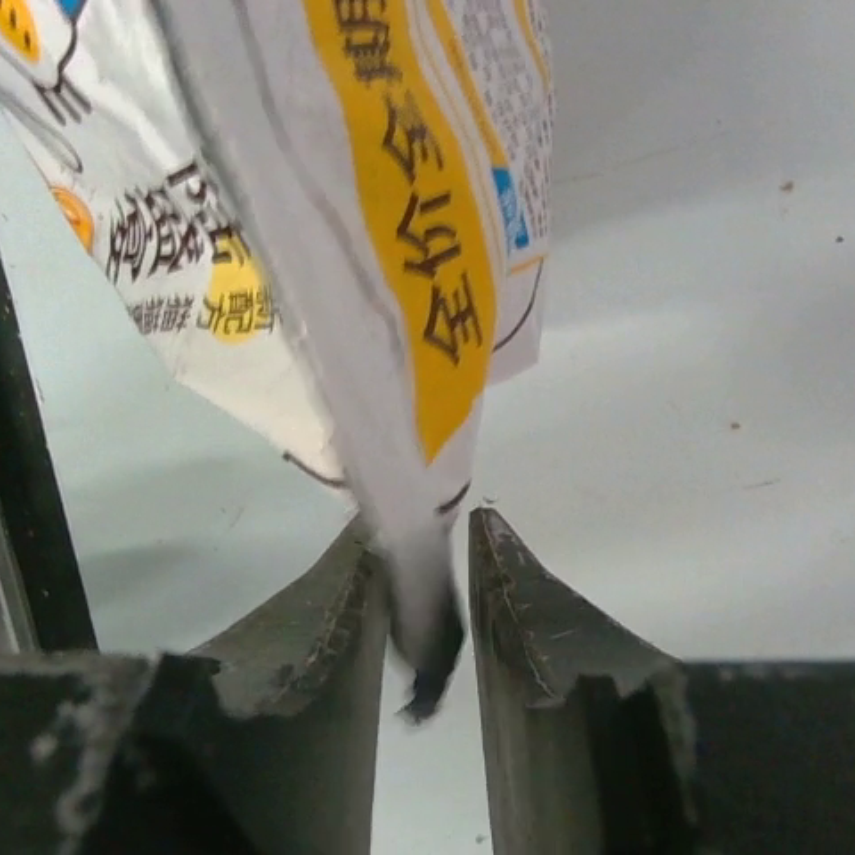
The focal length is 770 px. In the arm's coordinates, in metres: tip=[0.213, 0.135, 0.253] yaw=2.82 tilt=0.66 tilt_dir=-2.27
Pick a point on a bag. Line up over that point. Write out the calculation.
Bag: at (291, 146)
Spot straight below the gripper: (293, 333)
Offset right in the picture ≈ -0.025 m
Offset up in the picture ≈ 0.066 m
Picture right, in the arm's axes = (cos(yaw), sin(yaw)) = (cos(2.82), sin(2.82)) = (-0.949, 0.316)
Picture up, in the arm's axes = (-sin(yaw), cos(yaw)) = (-0.316, -0.949)
Move = offset right · picture right + offset up · picture up = -0.025 · (-0.949, 0.316) + 0.066 · (-0.316, -0.949) = (0.003, -0.071) m
New position = tip + move = (0.213, 0.135) + (0.003, -0.071) = (0.216, 0.064) m
Length of the move = √(0.003² + (-0.071)²) = 0.071 m
Lined up before the move (within 0.02 m)? 0.071 ≥ 0.02, so no
